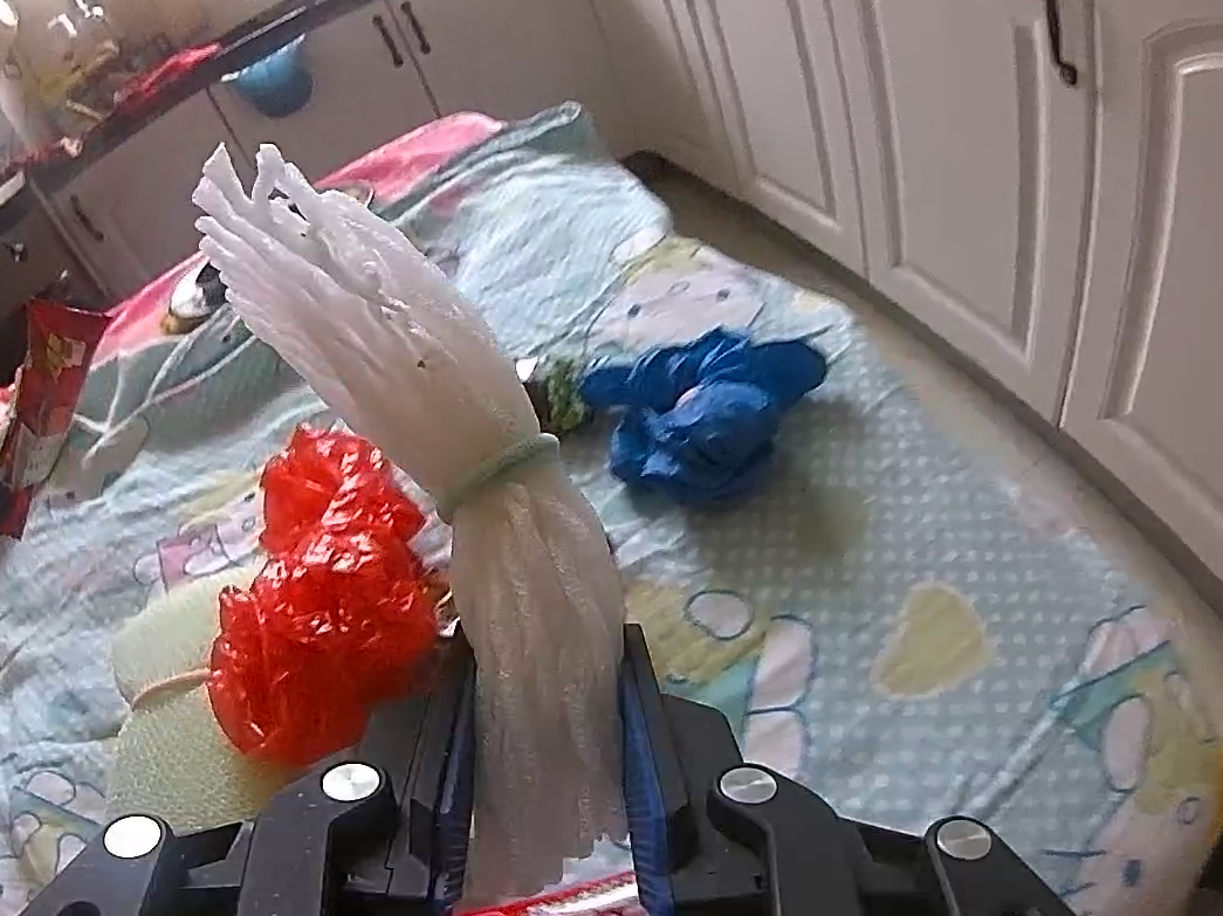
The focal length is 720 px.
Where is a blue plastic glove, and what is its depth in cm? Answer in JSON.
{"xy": [706, 406], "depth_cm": 22.6}
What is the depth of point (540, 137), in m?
0.501
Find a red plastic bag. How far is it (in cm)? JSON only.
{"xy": [329, 633], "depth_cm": 18.0}
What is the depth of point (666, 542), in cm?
23.1
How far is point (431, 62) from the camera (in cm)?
133.1
